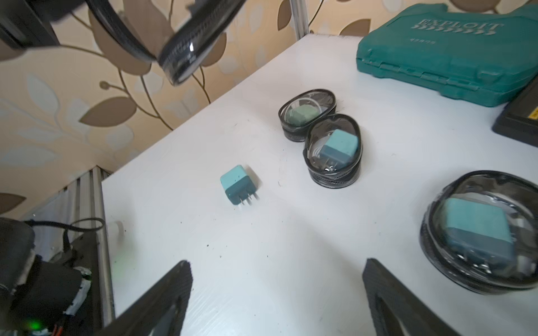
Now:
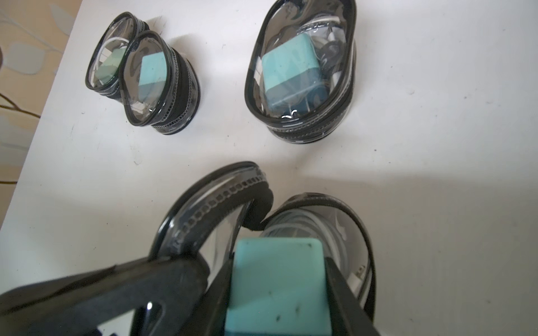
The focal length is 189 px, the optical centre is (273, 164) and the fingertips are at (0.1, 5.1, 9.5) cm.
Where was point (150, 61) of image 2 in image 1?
[342, 135]
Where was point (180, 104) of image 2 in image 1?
[350, 176]
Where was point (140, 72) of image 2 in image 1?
[330, 137]
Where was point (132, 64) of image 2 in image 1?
[325, 127]
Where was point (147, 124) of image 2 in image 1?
[318, 173]
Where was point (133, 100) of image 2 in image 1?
[313, 149]
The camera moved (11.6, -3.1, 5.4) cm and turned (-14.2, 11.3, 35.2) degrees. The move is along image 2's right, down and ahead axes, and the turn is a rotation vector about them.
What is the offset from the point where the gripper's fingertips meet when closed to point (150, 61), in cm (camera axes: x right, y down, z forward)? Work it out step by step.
Match in image 1: (342, 135)
Lens distortion: small
With the camera's turn undone = (342, 135) rotated by (14.2, -11.3, -35.2) degrees = (264, 63)
Shift in x = 264 - 150 = 114 px
Pixels from centre = 264 - 273 = -9 px
Depth = (focal length · move right - pixels from centre · move ahead) / shift = (189 · 11.6 - (-9) · 5.4) / 114 = (2192.4 - (-48.6)) / 114 = 2241 / 114 = 19.7 cm
Right of the camera ≈ -12.9 cm
Down from the camera ≈ -10.2 cm
From the fingertips = (right, down, depth) - fingertips = (-12.9, -10.2, 19.7) - (0.1, 5.1, 9.5) = (-13.0, -15.3, 10.2) cm
Between the fingers? no
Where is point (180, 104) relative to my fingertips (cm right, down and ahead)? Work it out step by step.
Match in image 1: (350, 176)
Lens distortion: small
With the camera's turn undone = (350, 176) rotated by (14.2, -11.3, -35.2) degrees = (293, 97)
Shift in x = 293 - 180 = 113 px
Pixels from centre = 293 - 273 = 20 px
Depth = (focal length · move right - pixels from centre · move ahead) / shift = (189 · 11.6 - 20 · 5.4) / 113 = (2192.4 - 108) / 113 = 2084.4 / 113 = 18.4 cm
Right of the camera ≈ -9.0 cm
Down from the camera ≈ -5.5 cm
From the fingertips = (right, down, depth) - fingertips = (-9.0, -5.5, 18.4) - (0.1, 5.1, 9.5) = (-9.1, -10.6, 8.9) cm
Between the fingers? no
